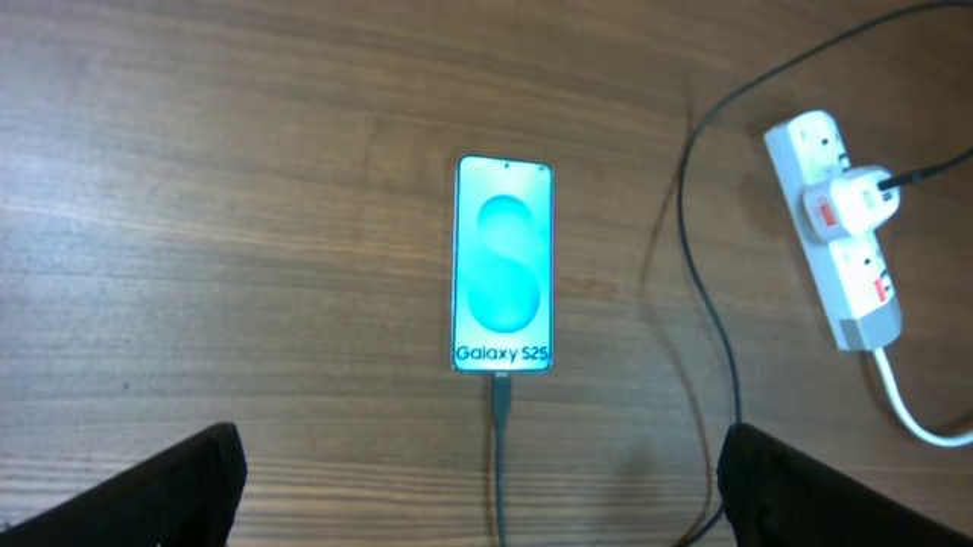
range to the phone near (505, 187) = 34.1 centimetres.
the phone near (505, 187) lateral displacement = Right: 1.3 centimetres.
